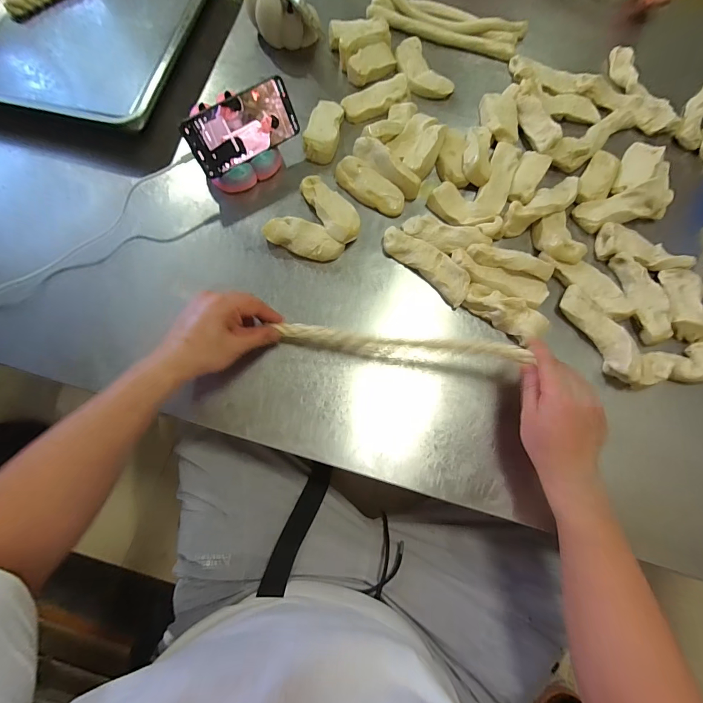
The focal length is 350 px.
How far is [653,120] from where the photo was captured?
612mm

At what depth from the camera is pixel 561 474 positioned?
0.370 metres

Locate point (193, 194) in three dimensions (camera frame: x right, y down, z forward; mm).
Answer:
(-249, -248, 552)

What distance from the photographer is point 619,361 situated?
47.3 cm

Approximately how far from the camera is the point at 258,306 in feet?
1.380

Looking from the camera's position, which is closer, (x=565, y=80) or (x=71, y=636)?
(x=565, y=80)

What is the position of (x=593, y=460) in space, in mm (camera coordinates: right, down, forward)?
(258, 115, 372)

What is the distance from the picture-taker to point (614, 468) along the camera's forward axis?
0.531 m

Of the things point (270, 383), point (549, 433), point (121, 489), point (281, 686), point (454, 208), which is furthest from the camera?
point (121, 489)

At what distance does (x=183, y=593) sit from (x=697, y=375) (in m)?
0.762

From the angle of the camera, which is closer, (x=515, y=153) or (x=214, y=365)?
(x=214, y=365)

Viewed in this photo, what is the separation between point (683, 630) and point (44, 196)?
1724mm

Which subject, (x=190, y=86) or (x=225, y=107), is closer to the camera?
(x=225, y=107)

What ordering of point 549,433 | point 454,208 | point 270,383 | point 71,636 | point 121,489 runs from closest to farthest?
1. point 549,433
2. point 270,383
3. point 454,208
4. point 71,636
5. point 121,489

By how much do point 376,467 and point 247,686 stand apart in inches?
9.40

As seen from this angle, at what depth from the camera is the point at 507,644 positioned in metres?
0.447

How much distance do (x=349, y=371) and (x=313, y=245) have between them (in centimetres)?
18.8

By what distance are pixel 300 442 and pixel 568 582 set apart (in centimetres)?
32.7

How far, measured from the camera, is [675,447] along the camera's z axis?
1.652 feet

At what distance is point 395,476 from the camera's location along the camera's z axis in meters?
0.440

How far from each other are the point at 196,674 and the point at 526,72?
925 millimetres

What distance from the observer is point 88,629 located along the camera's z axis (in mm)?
810

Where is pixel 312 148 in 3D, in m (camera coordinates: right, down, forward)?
(-0.061, -0.317, 0.546)
